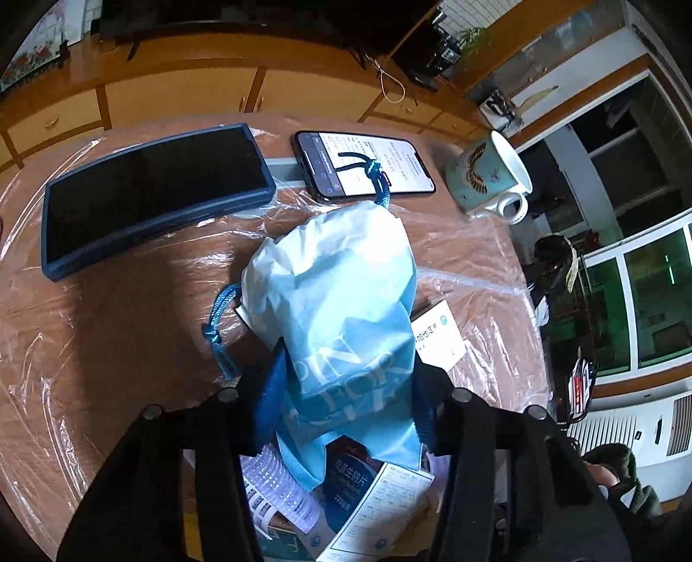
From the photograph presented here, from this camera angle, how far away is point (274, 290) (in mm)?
106

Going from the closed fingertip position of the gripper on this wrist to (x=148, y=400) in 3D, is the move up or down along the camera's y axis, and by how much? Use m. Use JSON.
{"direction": "down", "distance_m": 0.028}

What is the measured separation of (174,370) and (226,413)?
73mm

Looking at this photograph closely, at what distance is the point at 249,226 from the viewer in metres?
0.156

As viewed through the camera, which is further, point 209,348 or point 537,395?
point 537,395

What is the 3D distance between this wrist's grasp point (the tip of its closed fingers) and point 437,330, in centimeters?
9.2

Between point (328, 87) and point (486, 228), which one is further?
point (328, 87)

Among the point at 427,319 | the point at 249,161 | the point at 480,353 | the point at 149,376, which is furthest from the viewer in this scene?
the point at 480,353

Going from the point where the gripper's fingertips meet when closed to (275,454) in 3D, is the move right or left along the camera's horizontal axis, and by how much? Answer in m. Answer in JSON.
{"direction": "left", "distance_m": 0.035}

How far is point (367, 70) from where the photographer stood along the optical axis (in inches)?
34.87

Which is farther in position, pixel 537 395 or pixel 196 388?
pixel 537 395

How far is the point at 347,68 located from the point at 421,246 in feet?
3.345

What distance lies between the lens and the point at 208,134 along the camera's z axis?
0.461 ft

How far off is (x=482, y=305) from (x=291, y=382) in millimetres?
227

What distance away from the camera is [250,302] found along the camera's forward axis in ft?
0.402

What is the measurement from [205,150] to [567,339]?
2.486 metres

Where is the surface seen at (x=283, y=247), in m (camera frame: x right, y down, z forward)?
(-0.025, -0.015, 0.110)

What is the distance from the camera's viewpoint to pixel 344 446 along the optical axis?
0.133 m

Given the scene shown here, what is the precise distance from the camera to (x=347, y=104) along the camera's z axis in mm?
1015

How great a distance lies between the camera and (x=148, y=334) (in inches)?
4.43

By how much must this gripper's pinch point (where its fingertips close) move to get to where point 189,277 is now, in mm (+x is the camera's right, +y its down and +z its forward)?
(-86, -37, 1)

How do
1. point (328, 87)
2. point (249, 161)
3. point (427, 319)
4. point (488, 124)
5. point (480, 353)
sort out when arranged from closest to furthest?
point (249, 161) < point (427, 319) < point (480, 353) < point (328, 87) < point (488, 124)

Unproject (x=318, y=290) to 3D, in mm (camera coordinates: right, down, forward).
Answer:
(-10, 3, 101)

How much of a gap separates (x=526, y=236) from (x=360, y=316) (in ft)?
9.948

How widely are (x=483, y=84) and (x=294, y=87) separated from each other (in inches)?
58.71

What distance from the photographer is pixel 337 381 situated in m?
0.099

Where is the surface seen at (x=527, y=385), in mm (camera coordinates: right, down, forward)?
(249, 139, 275)
